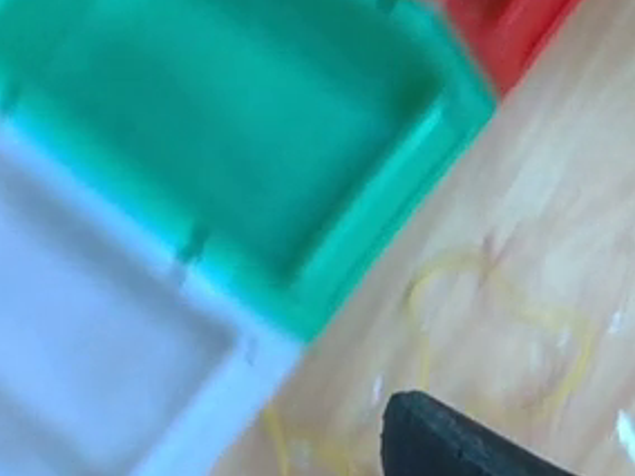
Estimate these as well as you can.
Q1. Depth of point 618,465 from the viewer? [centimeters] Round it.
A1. Around 43 cm

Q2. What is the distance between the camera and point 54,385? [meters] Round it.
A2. Around 0.42 m

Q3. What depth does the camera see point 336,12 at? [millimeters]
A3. Around 392 mm

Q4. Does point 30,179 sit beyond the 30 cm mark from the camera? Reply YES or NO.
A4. YES

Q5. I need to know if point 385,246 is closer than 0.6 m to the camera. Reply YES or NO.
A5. YES

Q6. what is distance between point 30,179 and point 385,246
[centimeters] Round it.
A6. Around 16 cm

